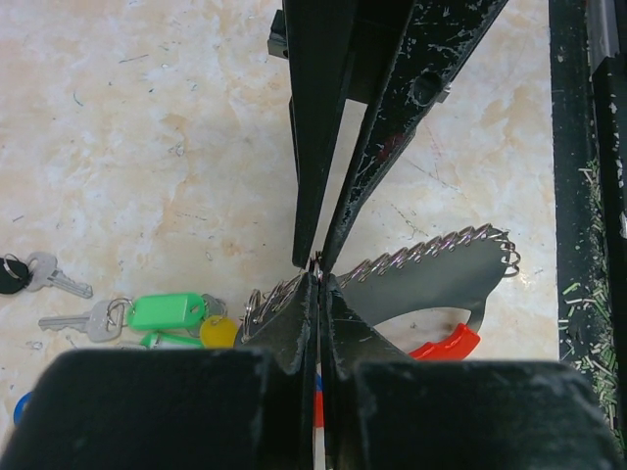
[request] Which way, right or left in the camera's view, would the green key at (170, 310) move if kicked on the side turned away from the silver key at (46, 276)?
1: right 2: left
[reply] 2
[request] Which horizontal direction in the image must a gripper holding the green key at (170, 310) go to deliver it to the black key at (16, 278), right or left?
1: right 2: left
[reply] 2
[request] If the yellow key at (218, 330) were mistakenly moved to exactly where the black key at (16, 278) is, would it shift to the right or left?
1: left 2: right
[reply] 1
[request] In the camera image, which side of the yellow key at (218, 330), right or left, is the one farther from the gripper?
1: right 2: left
[reply] 2
[request] Should someone who says the silver key at (46, 276) appears right of the gripper in the wrist camera view be corrected?
1: no 2: yes
[reply] 2
